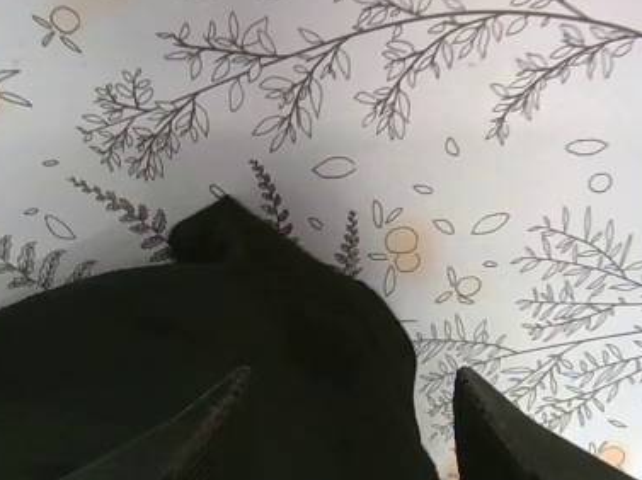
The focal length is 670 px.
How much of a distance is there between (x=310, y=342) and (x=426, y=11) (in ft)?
0.287

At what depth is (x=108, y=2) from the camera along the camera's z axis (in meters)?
0.153

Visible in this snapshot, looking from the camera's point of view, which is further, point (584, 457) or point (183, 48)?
point (183, 48)

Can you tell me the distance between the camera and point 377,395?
18.3cm

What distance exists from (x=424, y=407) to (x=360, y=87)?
0.096 m

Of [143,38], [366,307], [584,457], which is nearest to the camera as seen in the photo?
[584,457]

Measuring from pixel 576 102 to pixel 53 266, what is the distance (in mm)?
139

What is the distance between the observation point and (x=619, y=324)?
19.4cm

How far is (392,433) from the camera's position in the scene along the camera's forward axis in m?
0.185

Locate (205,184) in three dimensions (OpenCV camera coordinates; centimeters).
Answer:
(-2.8, -1.3, 16.9)

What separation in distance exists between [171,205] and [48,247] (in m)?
0.032

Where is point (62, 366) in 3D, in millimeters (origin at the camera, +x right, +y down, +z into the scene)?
(-66, 33, 173)

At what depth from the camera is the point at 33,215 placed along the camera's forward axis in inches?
6.59

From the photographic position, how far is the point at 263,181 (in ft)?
0.558

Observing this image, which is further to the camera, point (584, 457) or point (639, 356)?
point (639, 356)

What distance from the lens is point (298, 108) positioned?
0.165m

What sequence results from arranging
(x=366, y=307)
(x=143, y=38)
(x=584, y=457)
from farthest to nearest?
(x=366, y=307) → (x=143, y=38) → (x=584, y=457)

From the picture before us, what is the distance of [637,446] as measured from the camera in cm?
21.2

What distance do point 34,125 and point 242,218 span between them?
52 mm

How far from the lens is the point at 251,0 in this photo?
6.14 inches

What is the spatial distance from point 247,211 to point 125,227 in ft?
0.100

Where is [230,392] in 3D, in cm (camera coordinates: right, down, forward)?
(-1.7, 2.9, 12.7)

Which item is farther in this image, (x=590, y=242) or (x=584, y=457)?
(x=590, y=242)
